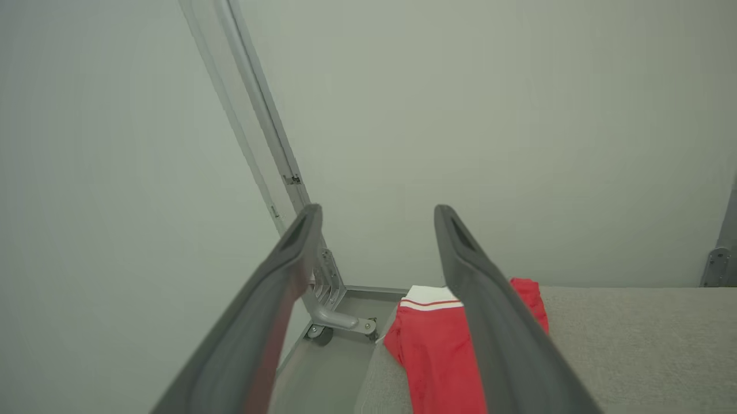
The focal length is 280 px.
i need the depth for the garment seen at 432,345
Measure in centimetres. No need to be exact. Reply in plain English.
I'd say 32 cm.
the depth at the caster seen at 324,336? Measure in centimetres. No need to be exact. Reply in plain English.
72 cm.
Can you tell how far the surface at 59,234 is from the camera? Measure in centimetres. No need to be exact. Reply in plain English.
Roughly 34 cm from the viewpoint.
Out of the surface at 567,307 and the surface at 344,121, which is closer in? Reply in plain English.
The closer one is the surface at 567,307.
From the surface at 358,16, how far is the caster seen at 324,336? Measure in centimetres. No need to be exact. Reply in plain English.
74 cm
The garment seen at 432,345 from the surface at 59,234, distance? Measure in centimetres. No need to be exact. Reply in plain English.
49 cm
